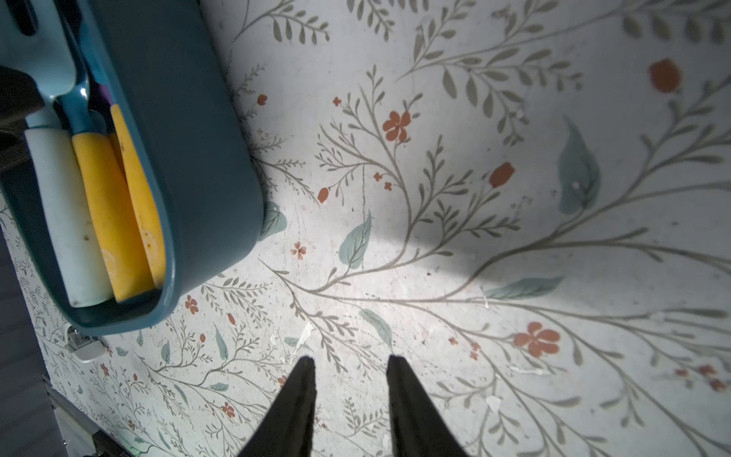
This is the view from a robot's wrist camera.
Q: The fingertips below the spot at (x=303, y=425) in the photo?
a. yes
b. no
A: b
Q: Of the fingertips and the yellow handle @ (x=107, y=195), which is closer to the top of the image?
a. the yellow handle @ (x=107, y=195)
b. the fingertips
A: a
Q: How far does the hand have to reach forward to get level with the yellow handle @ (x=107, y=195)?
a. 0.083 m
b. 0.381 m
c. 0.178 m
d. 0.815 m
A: a
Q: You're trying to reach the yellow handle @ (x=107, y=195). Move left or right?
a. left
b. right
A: a
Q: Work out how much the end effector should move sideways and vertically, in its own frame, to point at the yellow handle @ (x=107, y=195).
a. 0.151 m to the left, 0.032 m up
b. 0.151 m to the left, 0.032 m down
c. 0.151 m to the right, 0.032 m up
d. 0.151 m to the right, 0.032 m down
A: a
